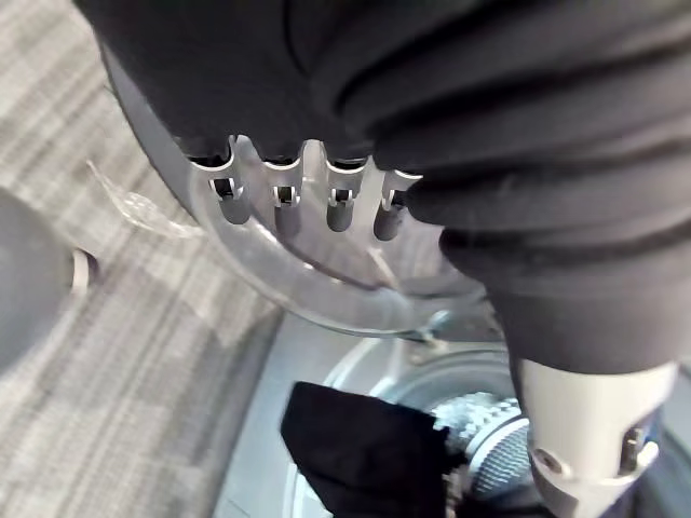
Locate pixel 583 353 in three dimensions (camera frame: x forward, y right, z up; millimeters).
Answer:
(88, 62, -22)

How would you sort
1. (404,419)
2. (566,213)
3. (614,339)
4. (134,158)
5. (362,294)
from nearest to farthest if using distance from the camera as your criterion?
(566,213) < (614,339) < (362,294) < (404,419) < (134,158)

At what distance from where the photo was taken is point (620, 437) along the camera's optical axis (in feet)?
0.371

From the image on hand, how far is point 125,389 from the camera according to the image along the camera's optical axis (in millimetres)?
509

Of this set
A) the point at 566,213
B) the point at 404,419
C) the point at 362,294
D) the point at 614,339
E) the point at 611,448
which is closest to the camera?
the point at 566,213

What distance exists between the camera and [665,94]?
4.0 centimetres

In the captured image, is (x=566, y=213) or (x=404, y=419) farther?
(x=404, y=419)

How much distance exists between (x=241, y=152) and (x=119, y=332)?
465 millimetres

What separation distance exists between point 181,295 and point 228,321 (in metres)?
0.097

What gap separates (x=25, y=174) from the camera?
0.458 metres

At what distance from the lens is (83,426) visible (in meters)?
0.470

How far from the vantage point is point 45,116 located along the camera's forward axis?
1.575 feet

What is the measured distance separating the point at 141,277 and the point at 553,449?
59.5 cm

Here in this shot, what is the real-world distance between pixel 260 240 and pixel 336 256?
57mm

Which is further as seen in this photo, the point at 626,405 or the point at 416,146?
the point at 626,405

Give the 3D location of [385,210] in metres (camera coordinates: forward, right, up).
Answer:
(0.164, 0.016, 0.030)

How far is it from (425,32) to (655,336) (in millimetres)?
85

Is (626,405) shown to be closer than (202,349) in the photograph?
Yes

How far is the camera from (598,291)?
0.224 ft

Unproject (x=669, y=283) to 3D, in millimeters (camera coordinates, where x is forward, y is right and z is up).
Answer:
(66, 64, -2)

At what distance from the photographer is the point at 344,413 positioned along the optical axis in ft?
1.396

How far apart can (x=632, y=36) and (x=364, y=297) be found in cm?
22.8

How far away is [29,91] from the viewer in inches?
18.48
